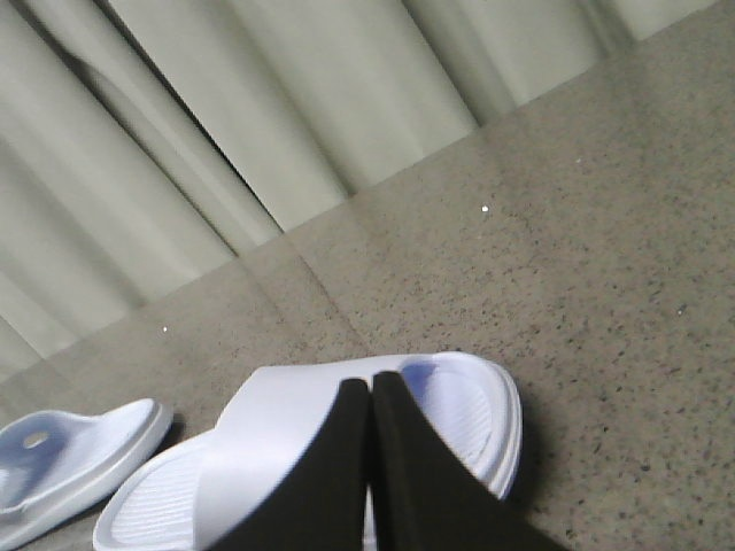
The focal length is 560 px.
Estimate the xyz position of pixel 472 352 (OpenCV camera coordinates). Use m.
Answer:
(0.052, 0.047, 0.293)

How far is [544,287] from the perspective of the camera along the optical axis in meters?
0.304

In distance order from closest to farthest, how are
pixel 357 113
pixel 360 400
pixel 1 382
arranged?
pixel 360 400 < pixel 357 113 < pixel 1 382

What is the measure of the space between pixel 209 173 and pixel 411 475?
0.639 metres

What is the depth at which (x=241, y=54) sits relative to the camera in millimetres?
600

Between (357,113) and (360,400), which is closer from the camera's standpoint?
(360,400)

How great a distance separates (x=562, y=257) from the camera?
1.043ft

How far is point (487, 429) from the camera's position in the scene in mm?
209

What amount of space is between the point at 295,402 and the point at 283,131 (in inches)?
17.71

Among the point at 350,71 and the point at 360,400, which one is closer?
the point at 360,400

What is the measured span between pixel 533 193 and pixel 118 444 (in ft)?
1.084

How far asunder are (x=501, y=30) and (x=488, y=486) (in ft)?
1.598

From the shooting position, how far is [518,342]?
0.279 meters

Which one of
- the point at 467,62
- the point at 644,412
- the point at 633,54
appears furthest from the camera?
the point at 467,62

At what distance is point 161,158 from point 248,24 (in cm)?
19.2

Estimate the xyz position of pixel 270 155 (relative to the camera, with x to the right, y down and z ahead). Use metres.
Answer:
(-0.117, -0.125, 0.648)

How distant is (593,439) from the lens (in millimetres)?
211

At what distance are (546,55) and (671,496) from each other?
1.593ft

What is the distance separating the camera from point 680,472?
18.3 centimetres

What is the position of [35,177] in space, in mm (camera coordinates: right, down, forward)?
(-415, -107, 700)

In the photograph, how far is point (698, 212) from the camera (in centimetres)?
28.5

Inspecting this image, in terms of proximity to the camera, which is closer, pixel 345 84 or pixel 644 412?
pixel 644 412

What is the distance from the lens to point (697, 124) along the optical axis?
0.356m
